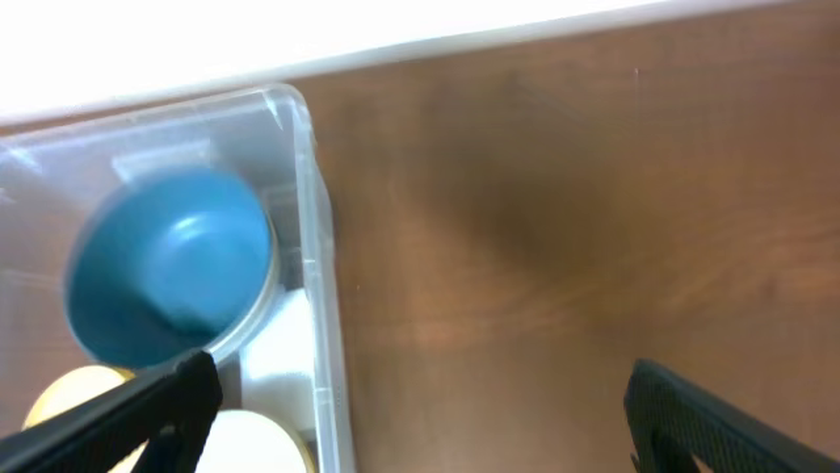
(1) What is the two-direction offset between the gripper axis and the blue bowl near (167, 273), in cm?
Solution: 23.0 cm left, 12.3 cm down
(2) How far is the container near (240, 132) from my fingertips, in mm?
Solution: approximately 314 mm
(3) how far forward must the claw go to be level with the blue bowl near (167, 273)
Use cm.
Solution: approximately 26.5 cm
